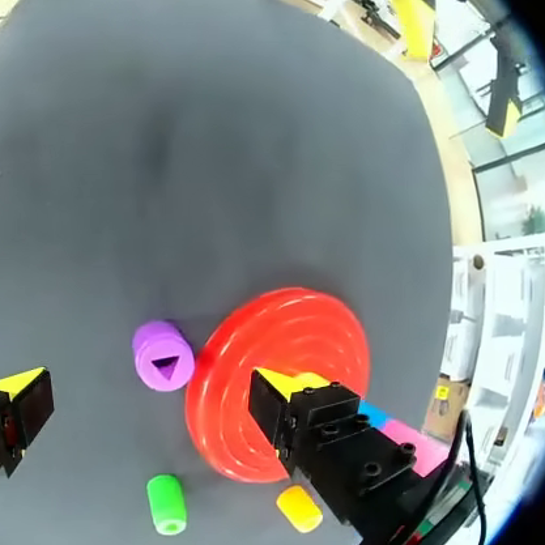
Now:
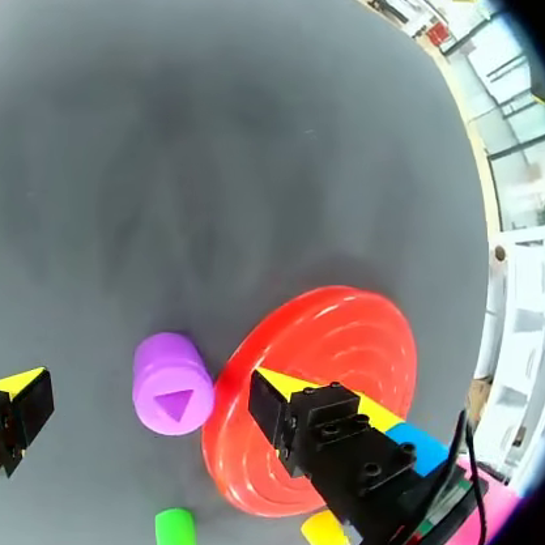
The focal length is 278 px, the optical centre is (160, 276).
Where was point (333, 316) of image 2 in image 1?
[290, 310]
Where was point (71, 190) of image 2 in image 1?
[82, 205]
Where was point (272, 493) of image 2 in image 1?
[250, 462]
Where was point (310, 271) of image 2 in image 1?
[273, 274]
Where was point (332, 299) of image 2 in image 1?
[291, 297]
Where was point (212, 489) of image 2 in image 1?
[197, 457]
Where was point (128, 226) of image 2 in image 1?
[128, 237]
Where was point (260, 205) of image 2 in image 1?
[233, 221]
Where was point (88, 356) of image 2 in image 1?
[93, 340]
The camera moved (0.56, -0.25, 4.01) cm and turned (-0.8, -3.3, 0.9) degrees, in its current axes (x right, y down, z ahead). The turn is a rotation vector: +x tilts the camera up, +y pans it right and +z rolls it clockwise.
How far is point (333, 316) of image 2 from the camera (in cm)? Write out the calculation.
Same point in image 1: (290, 310)
Lens distortion: too large to triangulate
Depth ≈ 12.5 cm
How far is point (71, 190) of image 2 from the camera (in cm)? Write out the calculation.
Same point in image 1: (82, 205)
Lens distortion: too large to triangulate
Depth ≈ 14.4 cm
